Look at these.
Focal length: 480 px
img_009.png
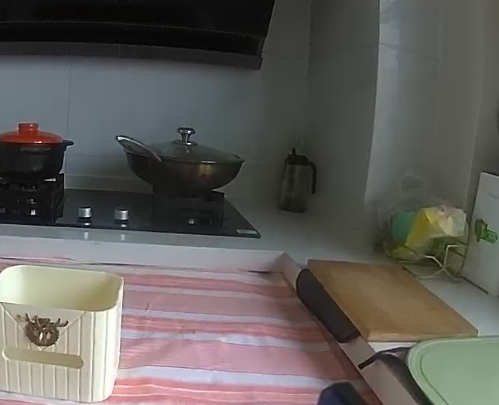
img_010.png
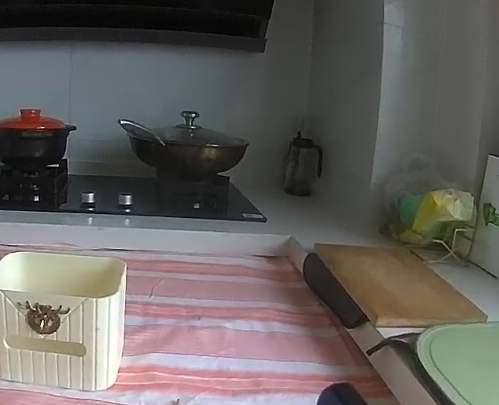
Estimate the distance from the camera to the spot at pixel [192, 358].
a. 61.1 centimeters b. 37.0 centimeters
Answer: a. 61.1 centimeters
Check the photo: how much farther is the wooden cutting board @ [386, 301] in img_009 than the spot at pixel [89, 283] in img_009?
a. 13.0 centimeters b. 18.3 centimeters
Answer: b. 18.3 centimeters
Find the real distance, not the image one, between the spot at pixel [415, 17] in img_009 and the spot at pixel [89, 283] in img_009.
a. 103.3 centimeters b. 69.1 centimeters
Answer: a. 103.3 centimeters
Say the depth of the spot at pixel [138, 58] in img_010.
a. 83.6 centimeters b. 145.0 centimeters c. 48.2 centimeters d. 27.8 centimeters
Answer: b. 145.0 centimeters
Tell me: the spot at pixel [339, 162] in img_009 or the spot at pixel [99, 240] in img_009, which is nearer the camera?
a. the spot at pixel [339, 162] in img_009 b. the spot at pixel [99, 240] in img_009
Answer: b. the spot at pixel [99, 240] in img_009
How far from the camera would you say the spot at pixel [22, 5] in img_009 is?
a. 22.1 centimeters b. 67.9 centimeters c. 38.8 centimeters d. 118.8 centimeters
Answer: d. 118.8 centimeters
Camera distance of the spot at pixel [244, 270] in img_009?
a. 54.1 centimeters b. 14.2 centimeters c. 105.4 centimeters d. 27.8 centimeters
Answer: c. 105.4 centimeters
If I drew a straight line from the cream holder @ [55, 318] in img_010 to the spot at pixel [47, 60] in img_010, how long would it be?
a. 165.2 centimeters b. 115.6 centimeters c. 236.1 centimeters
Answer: b. 115.6 centimeters
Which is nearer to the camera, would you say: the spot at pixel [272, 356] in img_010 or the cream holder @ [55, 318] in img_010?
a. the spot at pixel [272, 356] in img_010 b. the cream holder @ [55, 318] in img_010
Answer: b. the cream holder @ [55, 318] in img_010
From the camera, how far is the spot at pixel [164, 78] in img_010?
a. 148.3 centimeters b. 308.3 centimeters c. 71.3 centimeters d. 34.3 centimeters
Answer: a. 148.3 centimeters
